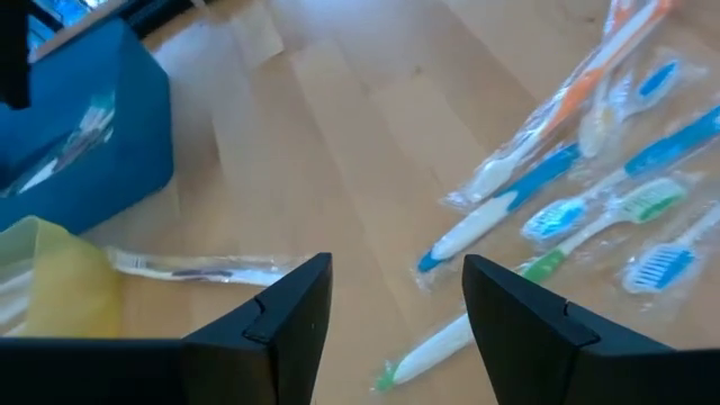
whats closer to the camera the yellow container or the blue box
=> yellow container
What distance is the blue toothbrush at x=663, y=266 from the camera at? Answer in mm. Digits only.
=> 175
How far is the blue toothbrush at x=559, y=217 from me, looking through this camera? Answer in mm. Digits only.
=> 200
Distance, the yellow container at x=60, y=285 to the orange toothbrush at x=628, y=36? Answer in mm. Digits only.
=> 413
